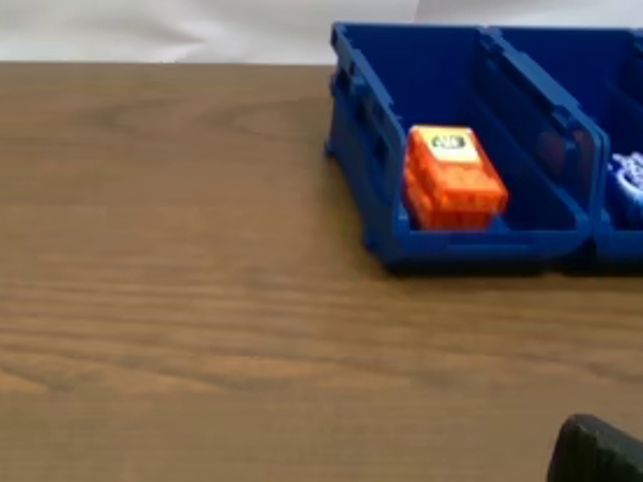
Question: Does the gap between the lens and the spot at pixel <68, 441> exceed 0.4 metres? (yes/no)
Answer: no

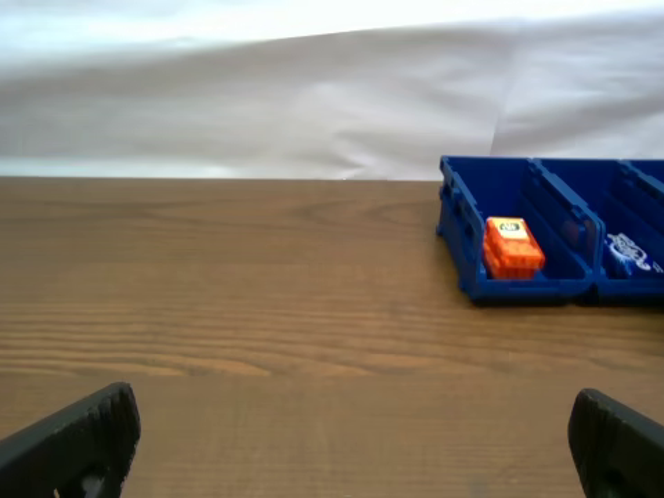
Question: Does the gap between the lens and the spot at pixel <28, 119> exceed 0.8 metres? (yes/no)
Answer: no

